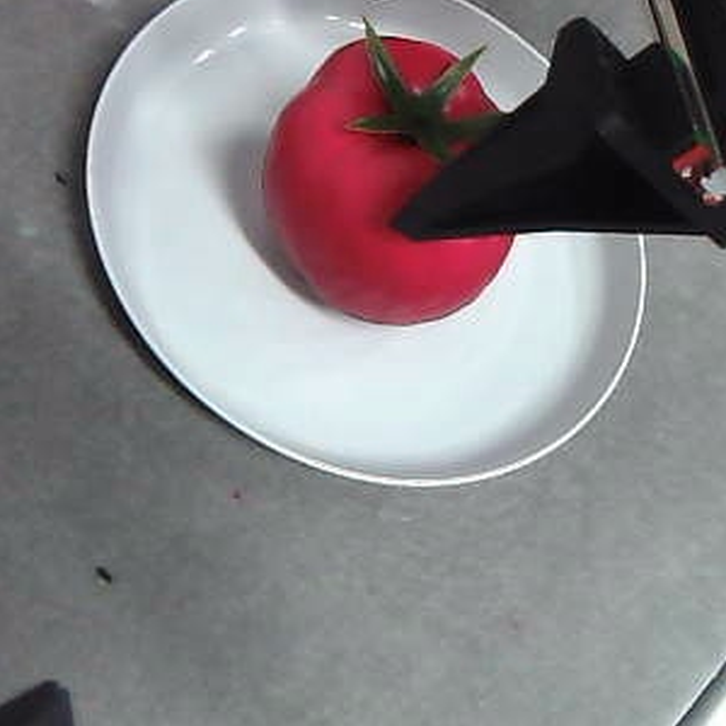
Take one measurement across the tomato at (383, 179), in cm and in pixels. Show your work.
Actual size: about 8.3 cm
Edges: (365, 40), (402, 323)
Size in pixels = sqrt((402 - 365)^2 + (323 - 40)^2) = 285 px
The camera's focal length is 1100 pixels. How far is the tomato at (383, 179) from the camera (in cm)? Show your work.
Depth = focal length * actual size / size in pixels = 1100 * 8.3 / 285 = 32.0 cm
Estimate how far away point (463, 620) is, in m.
0.342
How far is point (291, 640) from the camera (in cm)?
31.9
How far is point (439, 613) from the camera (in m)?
0.339
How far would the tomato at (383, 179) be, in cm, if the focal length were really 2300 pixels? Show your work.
Depth = focal length * actual size / size in pixels = 2300 * 8.3 / 285 = 67.0 cm
